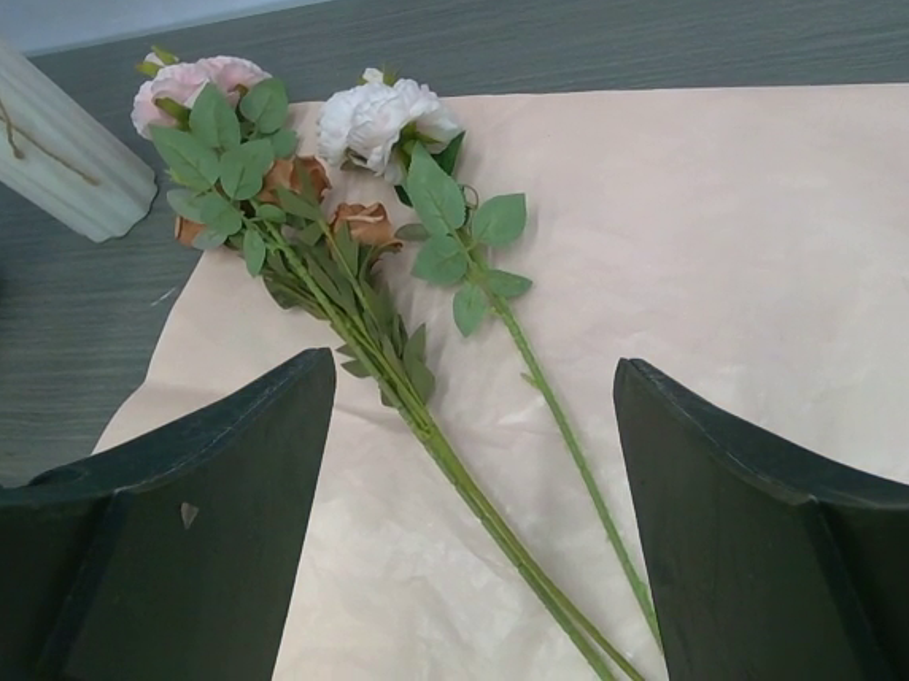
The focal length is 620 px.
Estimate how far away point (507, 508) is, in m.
0.331
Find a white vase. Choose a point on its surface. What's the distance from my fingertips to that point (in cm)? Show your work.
Where the fingertips would meet: pixel (470, 374), depth ≈ 14.9 cm
White vase: pixel (37, 140), depth ≈ 43.8 cm
Forward = object depth - fingertip depth = 43.8 - 14.9 = 28.9 cm
Right of the fingertips ≈ -31.4 cm
Down from the fingertips ≈ -13.1 cm
Total distance = √(forward² + right² + down²) = √(28.9² + (-31.4)² + (-13.1)²) = 44.6 cm
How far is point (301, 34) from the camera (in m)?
0.599
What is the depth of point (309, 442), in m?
0.132
